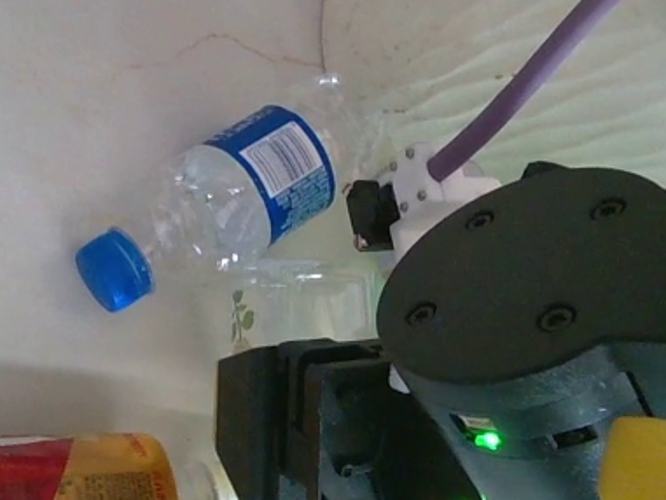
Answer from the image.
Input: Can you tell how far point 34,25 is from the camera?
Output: 0.286m
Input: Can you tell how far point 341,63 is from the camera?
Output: 0.375m
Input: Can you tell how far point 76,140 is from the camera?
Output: 0.294m
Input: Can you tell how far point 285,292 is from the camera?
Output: 0.346m
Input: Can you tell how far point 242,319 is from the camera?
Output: 0.315m
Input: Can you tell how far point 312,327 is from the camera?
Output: 0.350m
